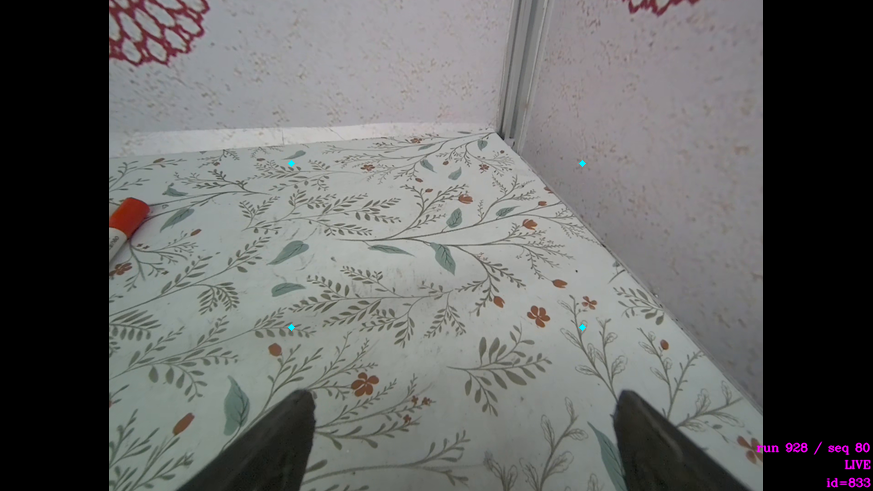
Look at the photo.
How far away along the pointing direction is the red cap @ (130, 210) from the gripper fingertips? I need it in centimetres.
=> 18.1 cm
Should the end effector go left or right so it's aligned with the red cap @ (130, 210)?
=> left
